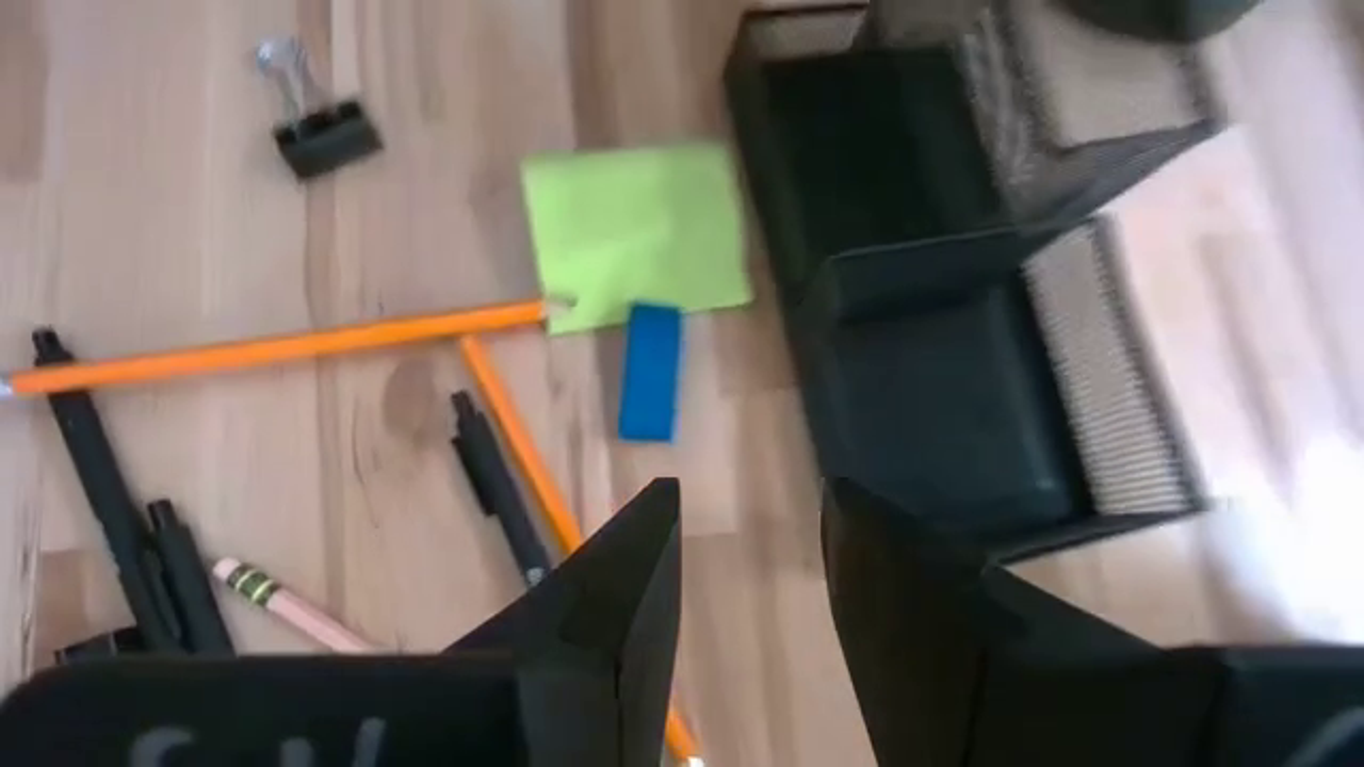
1. From the camera's view, to reach the small blue block at [651, 371], which way must the binder clip at [320, 128] travel horizontally?
Right.
2. in this photo, which way does the small blue block at [651, 371] have to slide to end up at the orange pencil at [278, 348]: right or left?
Left.
3. Please say whether the small blue block at [651, 371] is too wide for gripper fingers that open to 0.01 metres.
Yes.
4. To bring the binder clip at [320, 128] over to the small blue block at [651, 371], does the robot need to move it down or up in the image?
Down.
